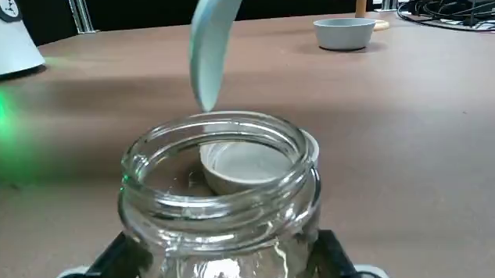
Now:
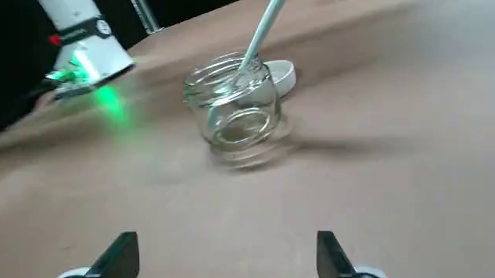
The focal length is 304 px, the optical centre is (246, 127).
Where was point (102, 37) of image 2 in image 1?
[3, 20]
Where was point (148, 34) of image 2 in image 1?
[77, 33]
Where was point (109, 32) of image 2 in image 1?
[15, 14]
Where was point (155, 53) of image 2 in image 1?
[80, 59]
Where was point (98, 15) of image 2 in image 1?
out of view
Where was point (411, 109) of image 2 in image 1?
out of view
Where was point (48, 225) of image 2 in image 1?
out of view
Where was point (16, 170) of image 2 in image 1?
out of view
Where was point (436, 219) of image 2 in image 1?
out of view
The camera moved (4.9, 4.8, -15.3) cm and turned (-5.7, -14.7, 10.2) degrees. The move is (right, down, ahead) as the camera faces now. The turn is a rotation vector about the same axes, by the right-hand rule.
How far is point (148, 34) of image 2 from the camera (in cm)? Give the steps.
In image 1: (77, 33)
Lens distortion: small
With the camera's turn undone = (77, 33) rotated by (5.7, 14.7, -10.2) degrees = (150, 34)
Parallax in x = 150 - 148 = 2 px, too small to triangulate
Depth ≈ 136.7 cm
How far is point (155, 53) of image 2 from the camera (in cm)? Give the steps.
In image 1: (80, 59)
Lens distortion: small
With the camera's turn undone = (80, 59) rotated by (5.7, 14.7, -10.2) degrees = (157, 57)
Parallax in y = 57 - 53 = 4 px, too small to triangulate
Depth ≈ 90.5 cm
